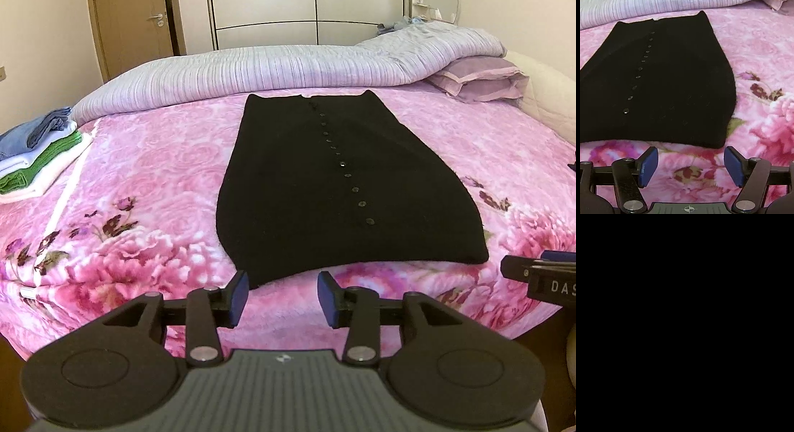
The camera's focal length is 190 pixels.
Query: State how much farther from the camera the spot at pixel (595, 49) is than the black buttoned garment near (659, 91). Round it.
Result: It's 0.27 m deeper.
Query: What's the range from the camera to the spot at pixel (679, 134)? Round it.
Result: I'd estimate 0.29 m.
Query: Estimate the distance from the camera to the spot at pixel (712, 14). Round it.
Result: It's roughly 0.79 m from the lens.
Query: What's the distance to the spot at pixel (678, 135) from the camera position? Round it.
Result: Roughly 0.28 m from the viewpoint.
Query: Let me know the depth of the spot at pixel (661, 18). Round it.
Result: 0.81 m from the camera.
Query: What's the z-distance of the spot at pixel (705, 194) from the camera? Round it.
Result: Roughly 0.29 m from the viewpoint.
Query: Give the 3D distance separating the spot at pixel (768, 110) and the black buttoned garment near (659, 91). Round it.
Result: Just about 0.21 m.
